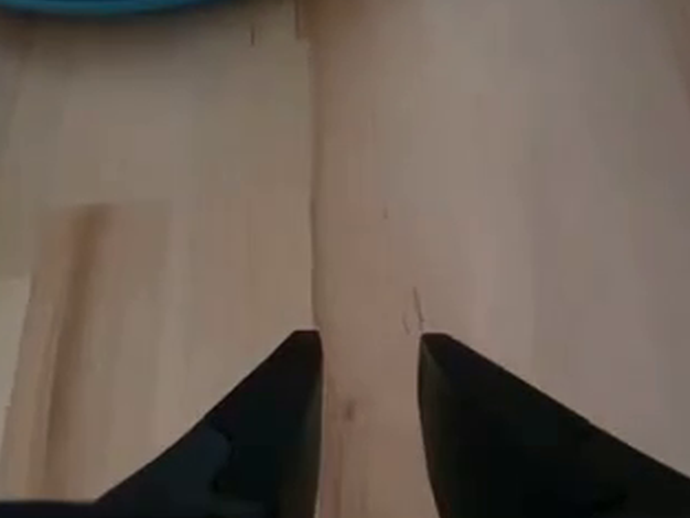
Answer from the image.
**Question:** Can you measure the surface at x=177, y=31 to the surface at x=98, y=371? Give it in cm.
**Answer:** 14.1 cm

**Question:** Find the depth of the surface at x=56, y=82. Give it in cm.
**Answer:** 27.4 cm

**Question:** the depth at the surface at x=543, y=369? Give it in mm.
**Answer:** 205 mm

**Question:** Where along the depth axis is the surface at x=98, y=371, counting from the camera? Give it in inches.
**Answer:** 8.5 in

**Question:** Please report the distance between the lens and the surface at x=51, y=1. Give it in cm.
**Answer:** 26.6 cm

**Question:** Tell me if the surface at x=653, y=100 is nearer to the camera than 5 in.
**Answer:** No

